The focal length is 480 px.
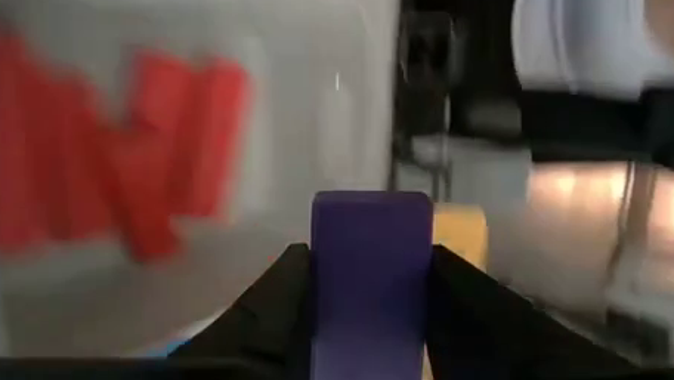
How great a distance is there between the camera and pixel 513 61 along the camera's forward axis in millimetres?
746

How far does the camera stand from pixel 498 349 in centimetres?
7.0

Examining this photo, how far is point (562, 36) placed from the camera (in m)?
0.722

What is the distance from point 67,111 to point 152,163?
45 millimetres

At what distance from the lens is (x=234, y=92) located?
0.266 meters

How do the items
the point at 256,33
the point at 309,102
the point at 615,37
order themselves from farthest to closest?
the point at 615,37 → the point at 309,102 → the point at 256,33

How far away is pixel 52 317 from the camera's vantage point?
0.217 meters

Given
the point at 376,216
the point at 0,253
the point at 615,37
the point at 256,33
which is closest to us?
the point at 376,216

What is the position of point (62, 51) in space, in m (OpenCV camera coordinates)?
(-0.125, -0.063, 0.210)

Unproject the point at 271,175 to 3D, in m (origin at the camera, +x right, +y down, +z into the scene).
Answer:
(-0.045, -0.010, 0.321)

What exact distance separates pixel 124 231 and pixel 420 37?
0.287 m

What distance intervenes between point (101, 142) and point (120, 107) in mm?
27

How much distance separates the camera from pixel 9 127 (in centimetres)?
18.3

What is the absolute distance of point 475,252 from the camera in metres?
0.474

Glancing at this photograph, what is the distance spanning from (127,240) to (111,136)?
53 millimetres

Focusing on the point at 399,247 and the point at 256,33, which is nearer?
the point at 399,247

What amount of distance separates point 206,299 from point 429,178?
0.278 metres

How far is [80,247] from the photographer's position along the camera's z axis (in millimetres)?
227

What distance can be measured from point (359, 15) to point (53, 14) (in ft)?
0.743

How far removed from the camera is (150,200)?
229 mm

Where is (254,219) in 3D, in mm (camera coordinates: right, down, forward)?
(-55, 20, 316)

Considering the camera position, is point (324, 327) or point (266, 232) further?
point (266, 232)

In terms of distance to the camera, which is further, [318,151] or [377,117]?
[377,117]
